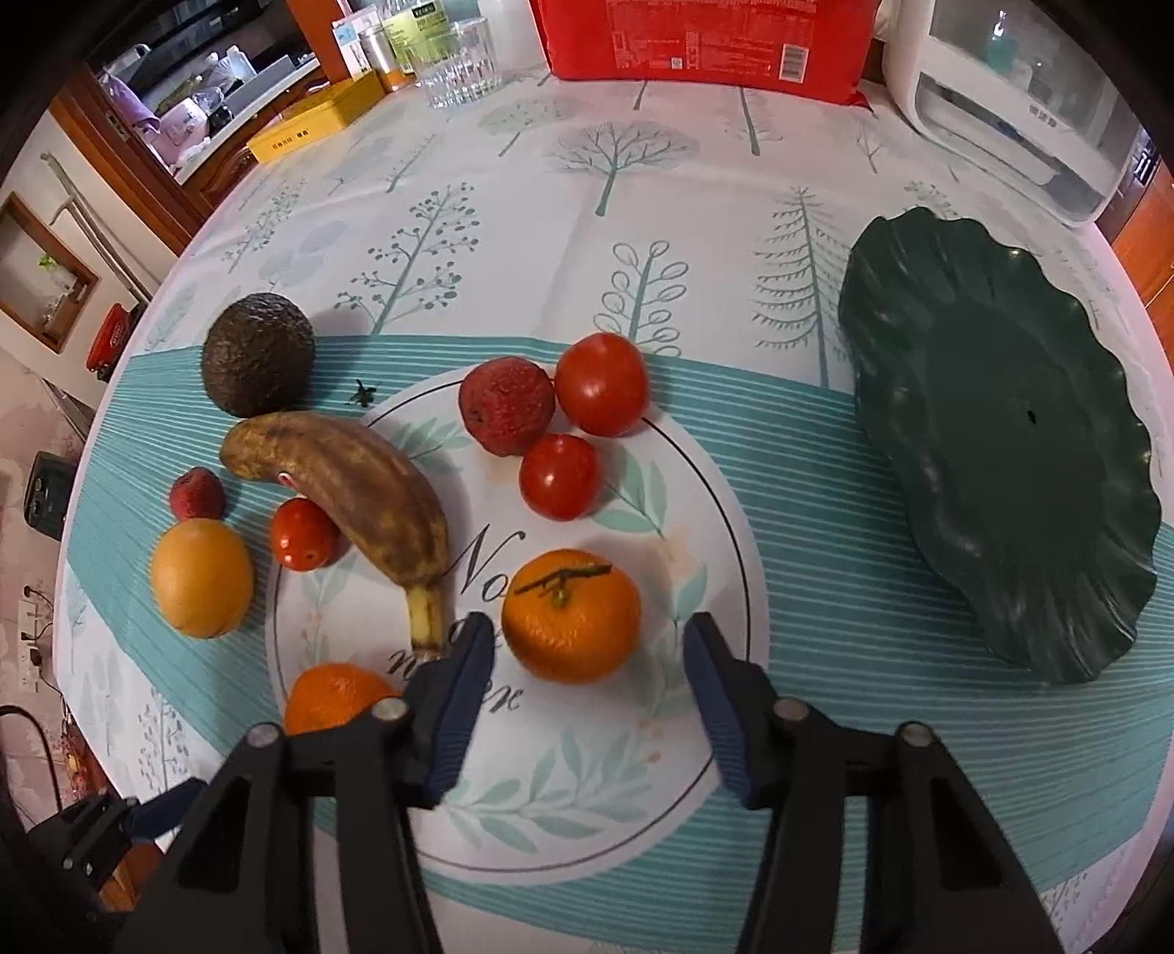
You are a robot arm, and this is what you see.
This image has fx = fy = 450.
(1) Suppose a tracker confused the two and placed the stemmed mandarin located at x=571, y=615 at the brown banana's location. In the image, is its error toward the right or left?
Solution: Left
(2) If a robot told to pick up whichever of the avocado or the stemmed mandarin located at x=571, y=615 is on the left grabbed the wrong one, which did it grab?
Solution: The stemmed mandarin
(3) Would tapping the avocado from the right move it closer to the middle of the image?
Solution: No
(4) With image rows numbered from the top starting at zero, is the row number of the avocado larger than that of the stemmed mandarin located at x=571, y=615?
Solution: No
